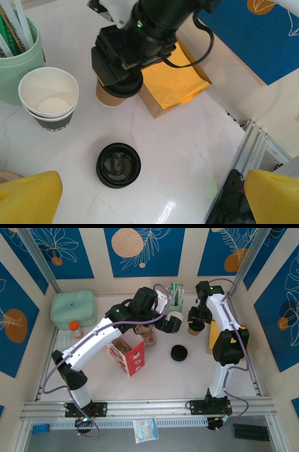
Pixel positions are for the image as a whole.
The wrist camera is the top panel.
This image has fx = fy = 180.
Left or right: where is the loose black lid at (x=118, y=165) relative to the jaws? I'm going with left.
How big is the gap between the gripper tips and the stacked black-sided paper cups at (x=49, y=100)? Looks like 13.4 inches.
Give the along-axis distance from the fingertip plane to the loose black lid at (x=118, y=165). Still 9.0 inches.
